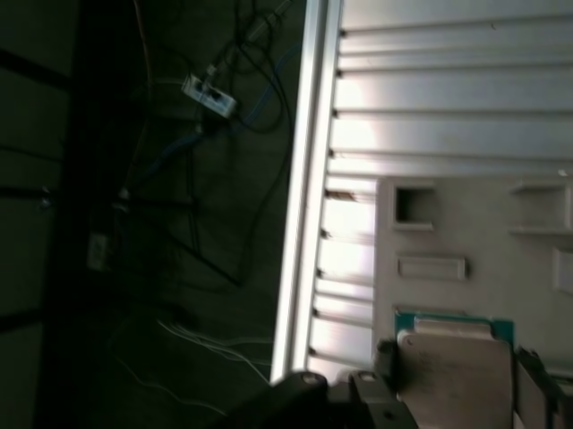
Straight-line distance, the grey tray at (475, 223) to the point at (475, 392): 17 centimeters.
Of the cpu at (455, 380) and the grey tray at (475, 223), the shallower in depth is the cpu.
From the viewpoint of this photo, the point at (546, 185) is 24 centimeters away.
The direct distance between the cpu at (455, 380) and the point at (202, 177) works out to 108 centimeters.
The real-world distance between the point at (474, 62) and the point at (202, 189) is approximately 96 centimeters.
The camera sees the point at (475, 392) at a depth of 14 centimeters.
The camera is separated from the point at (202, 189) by 115 centimeters.
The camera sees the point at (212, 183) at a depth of 114 centimeters.
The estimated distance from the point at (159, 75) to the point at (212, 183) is 43 centimeters.
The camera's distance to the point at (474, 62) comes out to 29 centimeters.
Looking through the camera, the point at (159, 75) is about 120 centimeters away.
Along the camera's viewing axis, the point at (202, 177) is 115 centimeters out.
